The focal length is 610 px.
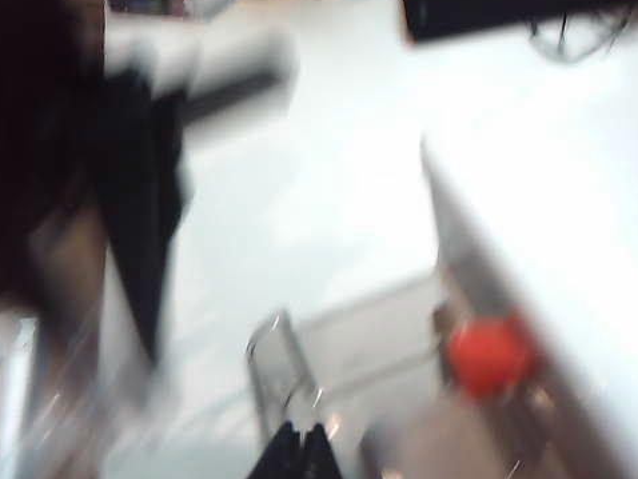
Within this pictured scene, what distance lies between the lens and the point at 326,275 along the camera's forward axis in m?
0.486

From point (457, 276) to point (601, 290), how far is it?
57mm

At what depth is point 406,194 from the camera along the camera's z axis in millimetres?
529

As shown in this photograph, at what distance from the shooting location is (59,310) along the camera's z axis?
176 mm

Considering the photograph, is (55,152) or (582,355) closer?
(582,355)

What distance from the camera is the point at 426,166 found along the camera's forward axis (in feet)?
0.554

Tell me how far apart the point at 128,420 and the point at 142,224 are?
0.275 meters

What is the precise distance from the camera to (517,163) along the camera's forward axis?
0.525 feet

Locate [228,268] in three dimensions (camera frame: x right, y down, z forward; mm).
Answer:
(-75, 24, 517)

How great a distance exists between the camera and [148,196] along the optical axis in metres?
0.206

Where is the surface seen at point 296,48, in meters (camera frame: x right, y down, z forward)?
(-0.028, -0.243, 0.766)

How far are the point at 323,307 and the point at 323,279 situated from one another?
2.8cm

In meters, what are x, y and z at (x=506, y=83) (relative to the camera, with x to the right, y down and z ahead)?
(0.193, -0.161, 0.609)

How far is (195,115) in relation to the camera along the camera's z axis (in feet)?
0.760

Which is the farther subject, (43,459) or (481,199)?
(43,459)

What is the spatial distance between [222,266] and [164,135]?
30.4cm

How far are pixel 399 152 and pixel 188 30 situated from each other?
458 millimetres

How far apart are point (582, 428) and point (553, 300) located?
2.7 centimetres

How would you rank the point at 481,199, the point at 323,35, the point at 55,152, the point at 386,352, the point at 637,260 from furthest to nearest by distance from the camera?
the point at 323,35 → the point at 386,352 → the point at 55,152 → the point at 481,199 → the point at 637,260

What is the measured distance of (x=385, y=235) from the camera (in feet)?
1.643

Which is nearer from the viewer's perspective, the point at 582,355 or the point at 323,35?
the point at 582,355

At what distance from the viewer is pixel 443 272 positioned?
0.199 m

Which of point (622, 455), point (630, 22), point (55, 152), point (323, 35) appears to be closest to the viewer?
point (622, 455)
